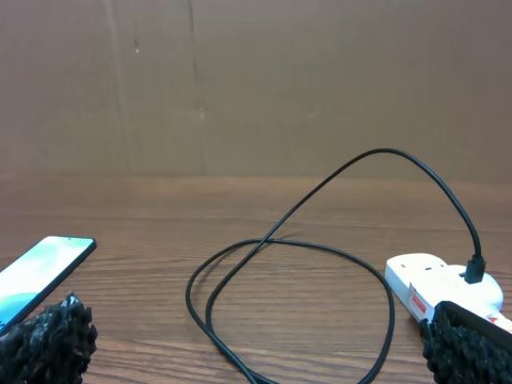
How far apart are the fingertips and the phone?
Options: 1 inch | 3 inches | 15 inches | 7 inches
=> 15 inches
